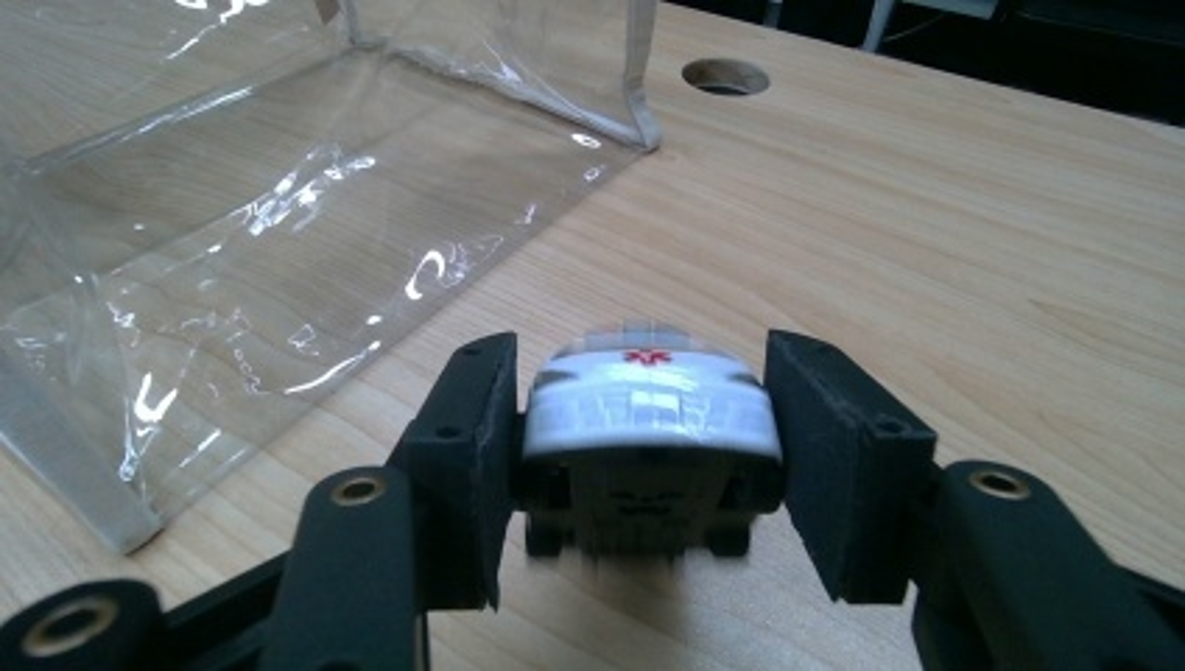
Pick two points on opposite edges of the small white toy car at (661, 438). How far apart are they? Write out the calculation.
Actual size ≈ 3.7 cm
Edge pixels: (524, 438), (775, 438)
Apparent size = 775 - 524 = 251 px
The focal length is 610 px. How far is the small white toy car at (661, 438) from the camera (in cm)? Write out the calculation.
Depth = focal length × actual size / apparent size = 610 × 3.7 / 251 = 9.0 cm
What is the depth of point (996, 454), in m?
0.18
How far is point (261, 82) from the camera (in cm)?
31.8
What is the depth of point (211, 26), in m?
0.36
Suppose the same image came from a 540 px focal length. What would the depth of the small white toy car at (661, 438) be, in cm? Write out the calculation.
Depth = focal length × actual size / apparent size = 540 × 3.7 / 251 = 8.0 cm
